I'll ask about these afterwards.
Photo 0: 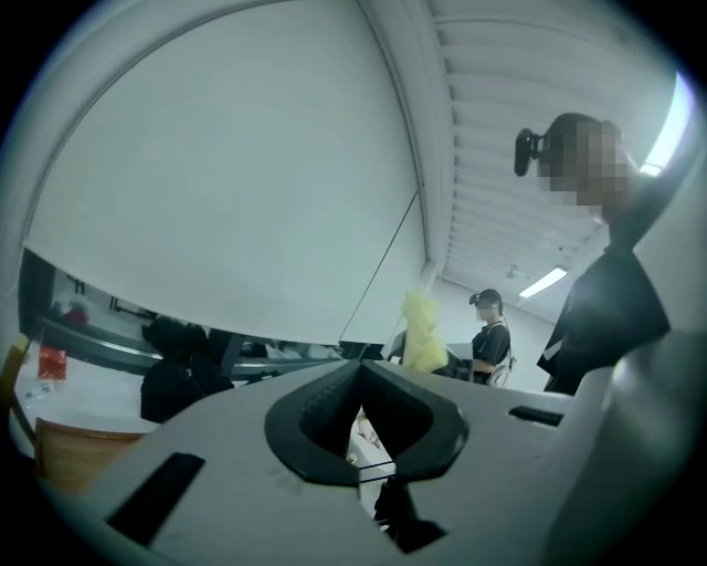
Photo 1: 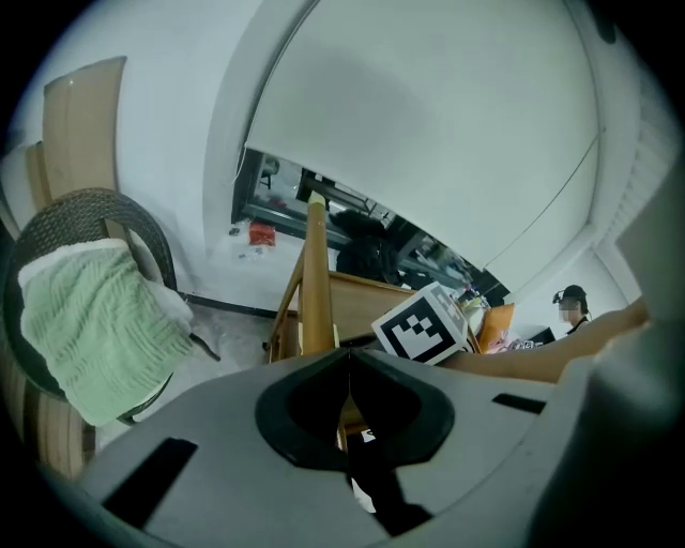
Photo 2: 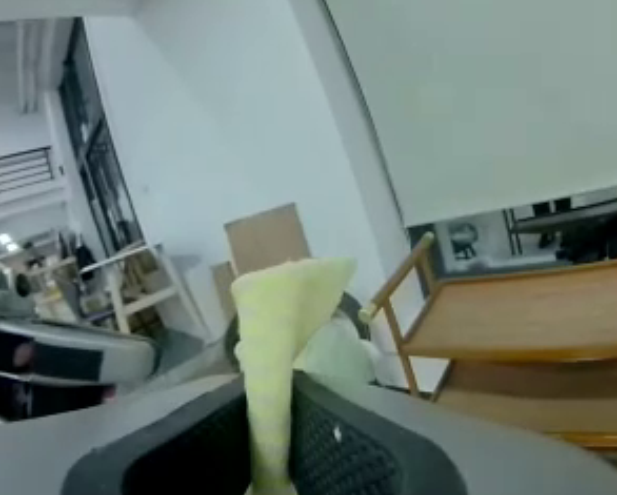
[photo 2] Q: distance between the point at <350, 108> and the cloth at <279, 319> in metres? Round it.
1.20 m

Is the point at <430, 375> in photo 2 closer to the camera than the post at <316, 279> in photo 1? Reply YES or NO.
NO

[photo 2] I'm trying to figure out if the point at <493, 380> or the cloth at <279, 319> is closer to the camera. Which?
The cloth at <279, 319>

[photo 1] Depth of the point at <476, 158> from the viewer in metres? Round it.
0.49 m

